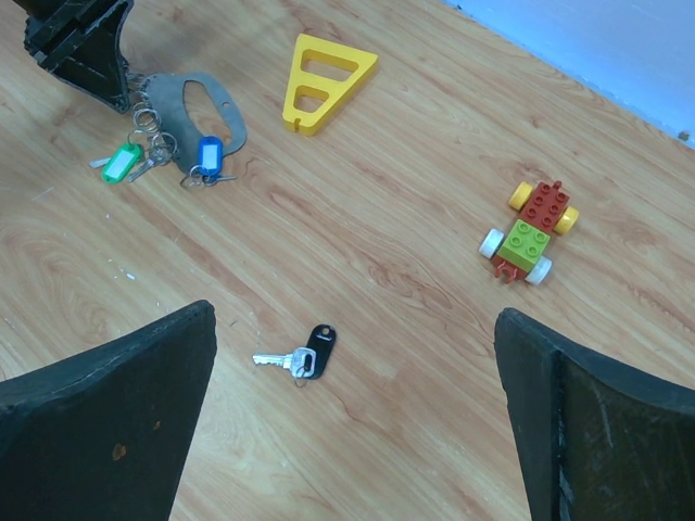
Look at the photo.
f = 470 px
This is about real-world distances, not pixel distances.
The spot at pixel column 579, row 149 and the spot at pixel column 149, row 500 sit about 517 mm from each other.
Taking depth into account, the spot at pixel column 186, row 338 and the spot at pixel column 454, row 98 are 471 mm apart.
The z-distance from the camera to the spot at pixel column 579, row 149 is 491 mm.
